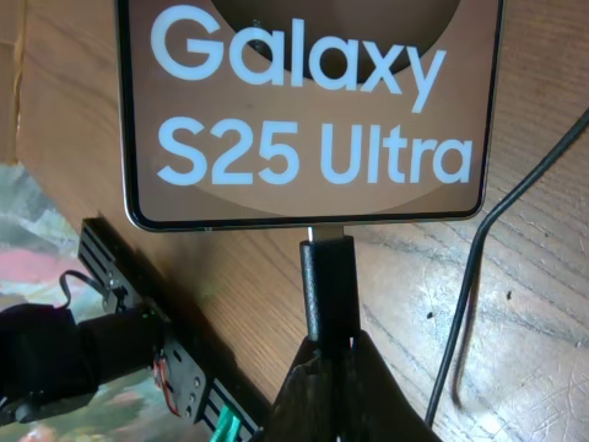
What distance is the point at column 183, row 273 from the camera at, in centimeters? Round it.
42 centimeters

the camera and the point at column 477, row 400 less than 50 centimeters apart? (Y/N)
Y

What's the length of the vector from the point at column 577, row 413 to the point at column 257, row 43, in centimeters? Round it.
23 centimeters

